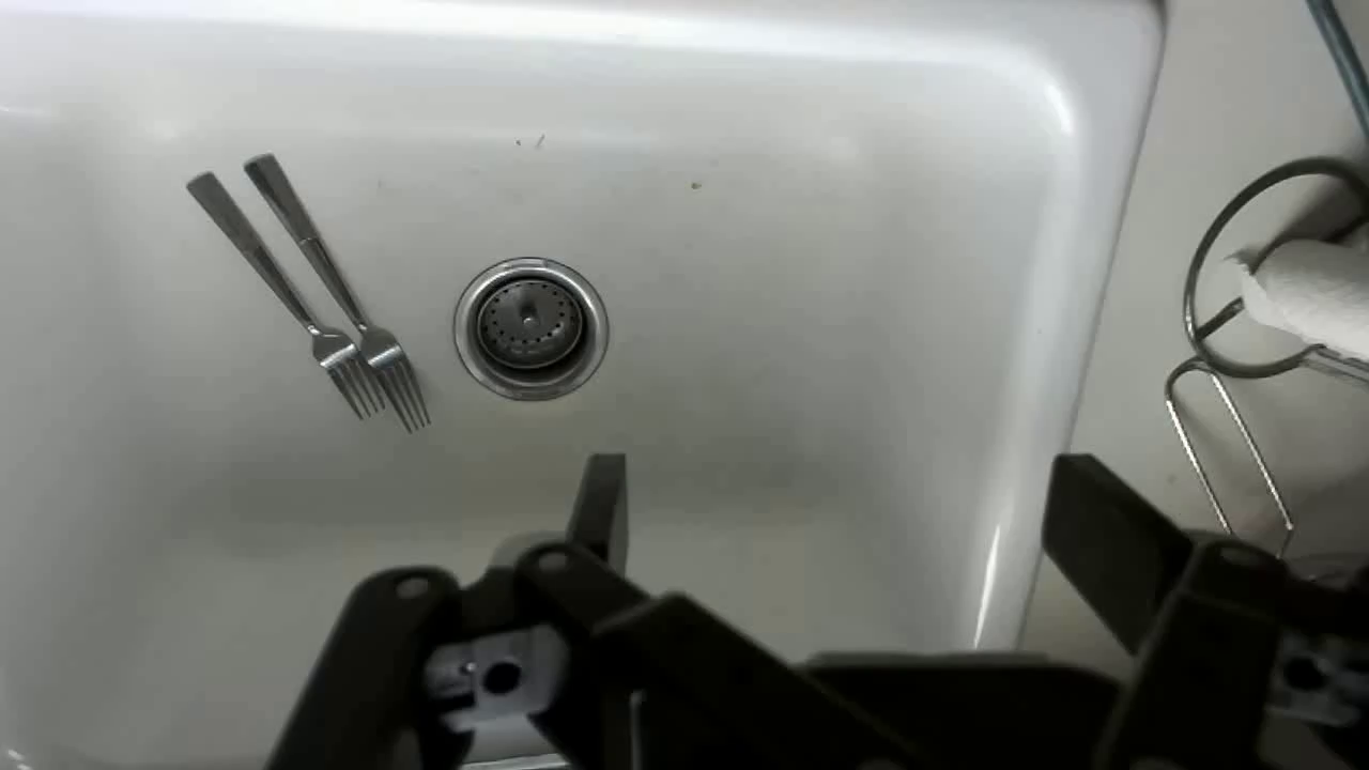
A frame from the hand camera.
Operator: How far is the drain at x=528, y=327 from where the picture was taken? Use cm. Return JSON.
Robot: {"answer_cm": 59.5}
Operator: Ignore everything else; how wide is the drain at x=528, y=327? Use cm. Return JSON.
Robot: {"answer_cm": 11.3}
